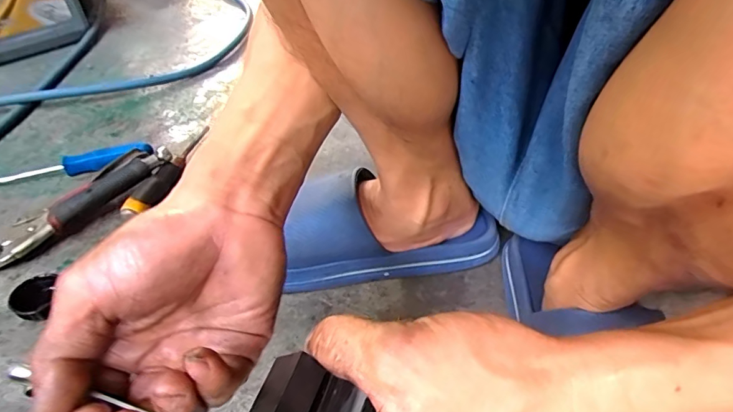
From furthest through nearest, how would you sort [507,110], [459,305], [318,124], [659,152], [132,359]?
1. [459,305]
2. [318,124]
3. [507,110]
4. [132,359]
5. [659,152]

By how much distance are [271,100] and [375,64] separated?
0.332ft

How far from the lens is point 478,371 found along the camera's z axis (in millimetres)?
145

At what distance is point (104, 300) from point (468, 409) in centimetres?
16.1

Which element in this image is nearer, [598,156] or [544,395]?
[544,395]

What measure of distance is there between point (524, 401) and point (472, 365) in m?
0.020

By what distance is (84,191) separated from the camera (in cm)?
50.5

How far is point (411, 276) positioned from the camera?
1.470 ft

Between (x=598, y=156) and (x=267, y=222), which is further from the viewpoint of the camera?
(x=267, y=222)

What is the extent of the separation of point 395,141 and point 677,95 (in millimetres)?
215

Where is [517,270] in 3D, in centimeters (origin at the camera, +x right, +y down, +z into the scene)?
(14.7, 6.2, 41.8)

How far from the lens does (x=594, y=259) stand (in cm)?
28.5

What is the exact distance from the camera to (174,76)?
792 mm

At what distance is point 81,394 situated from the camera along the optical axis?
0.654ft

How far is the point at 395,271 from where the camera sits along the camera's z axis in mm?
444

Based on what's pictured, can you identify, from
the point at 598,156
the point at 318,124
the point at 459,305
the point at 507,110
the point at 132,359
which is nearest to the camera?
the point at 598,156

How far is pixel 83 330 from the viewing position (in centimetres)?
20.1

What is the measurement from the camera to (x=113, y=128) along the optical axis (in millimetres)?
664

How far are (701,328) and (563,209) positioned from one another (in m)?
0.149

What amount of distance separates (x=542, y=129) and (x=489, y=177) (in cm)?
8.2

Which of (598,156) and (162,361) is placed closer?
(598,156)

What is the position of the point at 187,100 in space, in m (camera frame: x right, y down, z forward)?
(-0.279, -0.164, 0.727)

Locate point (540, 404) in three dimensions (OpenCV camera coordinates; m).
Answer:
(0.058, 0.066, 0.140)
